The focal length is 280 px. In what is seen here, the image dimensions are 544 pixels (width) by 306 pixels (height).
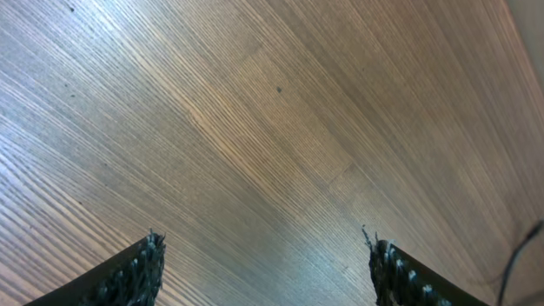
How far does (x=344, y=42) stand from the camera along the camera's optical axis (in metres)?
0.298

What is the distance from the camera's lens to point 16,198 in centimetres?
23.7

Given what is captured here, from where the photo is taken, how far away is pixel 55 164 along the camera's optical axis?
240 mm

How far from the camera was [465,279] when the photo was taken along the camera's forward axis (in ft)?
1.389

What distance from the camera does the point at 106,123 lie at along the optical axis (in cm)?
24.6

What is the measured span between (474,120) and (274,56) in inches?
11.27

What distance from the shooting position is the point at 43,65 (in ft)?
0.739

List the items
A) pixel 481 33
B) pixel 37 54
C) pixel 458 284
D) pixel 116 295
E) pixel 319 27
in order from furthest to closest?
pixel 458 284
pixel 481 33
pixel 319 27
pixel 37 54
pixel 116 295

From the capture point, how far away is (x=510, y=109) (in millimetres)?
386

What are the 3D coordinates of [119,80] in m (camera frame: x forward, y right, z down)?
(0.243, -0.132, -0.063)

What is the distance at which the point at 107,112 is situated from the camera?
0.803 ft

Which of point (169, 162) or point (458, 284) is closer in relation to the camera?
point (169, 162)

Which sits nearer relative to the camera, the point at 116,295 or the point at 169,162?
the point at 116,295

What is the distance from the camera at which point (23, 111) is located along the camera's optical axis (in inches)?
8.94

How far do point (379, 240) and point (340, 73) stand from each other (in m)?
0.215

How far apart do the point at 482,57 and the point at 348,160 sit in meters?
0.226

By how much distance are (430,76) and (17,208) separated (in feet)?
1.454

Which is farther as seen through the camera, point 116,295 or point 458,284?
point 458,284

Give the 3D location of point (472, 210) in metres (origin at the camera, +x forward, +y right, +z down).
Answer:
(0.401, 0.287, 0.083)

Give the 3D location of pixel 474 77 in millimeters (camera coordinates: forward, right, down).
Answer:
(358, 259, -96)

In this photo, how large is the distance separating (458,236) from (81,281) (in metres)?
0.470

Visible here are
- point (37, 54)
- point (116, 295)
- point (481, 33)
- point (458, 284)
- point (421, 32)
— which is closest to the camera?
point (116, 295)

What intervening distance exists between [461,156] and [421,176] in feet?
0.223
